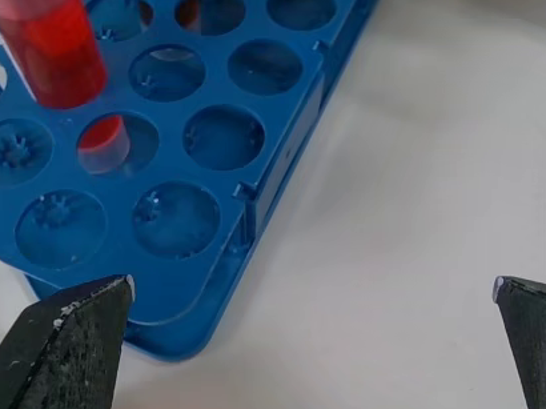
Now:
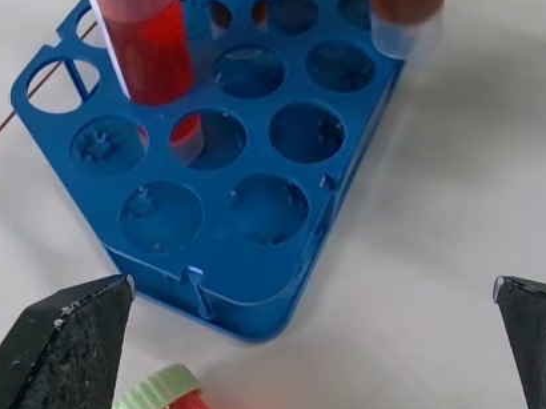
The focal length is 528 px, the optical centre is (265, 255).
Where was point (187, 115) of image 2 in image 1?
[98, 119]
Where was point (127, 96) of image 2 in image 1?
[33, 99]
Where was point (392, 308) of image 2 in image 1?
[320, 325]
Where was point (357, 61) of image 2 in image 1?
[285, 64]
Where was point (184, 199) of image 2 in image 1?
[90, 209]
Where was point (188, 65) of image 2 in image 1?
[98, 66]
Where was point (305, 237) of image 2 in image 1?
[214, 251]
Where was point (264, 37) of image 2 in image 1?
[185, 37]
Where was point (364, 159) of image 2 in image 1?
[298, 167]
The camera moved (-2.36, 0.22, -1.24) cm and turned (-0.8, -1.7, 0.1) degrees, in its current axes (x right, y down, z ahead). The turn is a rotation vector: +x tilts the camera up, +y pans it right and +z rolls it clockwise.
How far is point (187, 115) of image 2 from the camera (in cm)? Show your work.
Same point in image 1: (98, 119)
Lens distortion: small
With the camera's turn undone = (98, 119) rotated by (0.8, 1.7, -0.1) degrees = (114, 113)
Disparity in x = 114 - 187 = -73 px
Pixels from centre = 114 - 265 = -151 px
Depth = (focal length × move right - pixels from centre × move ahead) / disparity = (528 × (-2.36) - (-151) × (-1.24)) / (-73) = (-1246.08 - 187.24) / (-73) = -1433.32 / (-73) = 19.6 cm
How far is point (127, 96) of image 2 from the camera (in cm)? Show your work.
Same point in image 1: (33, 99)
Lens distortion: small
With the camera's turn undone = (33, 99) rotated by (0.8, 1.7, -0.1) degrees = (50, 93)
Disparity in x = 50 - 127 = -77 px
Pixels from centre = 50 - 265 = -215 px
Depth = (focal length × move right - pixels from centre × move ahead) / disparity = (528 × (-2.36) - (-215) × (-1.24)) / (-77) = (-1246.08 - 266.6) / (-77) = -1512.68 / (-77) = 19.6 cm
